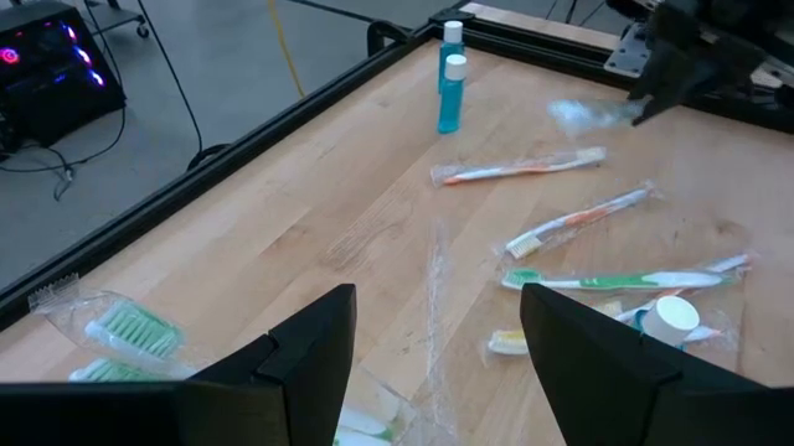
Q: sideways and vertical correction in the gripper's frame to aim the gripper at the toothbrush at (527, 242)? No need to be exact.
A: right by 0.11 m, then down by 0.09 m
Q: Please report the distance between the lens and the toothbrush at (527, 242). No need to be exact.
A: 0.38 m
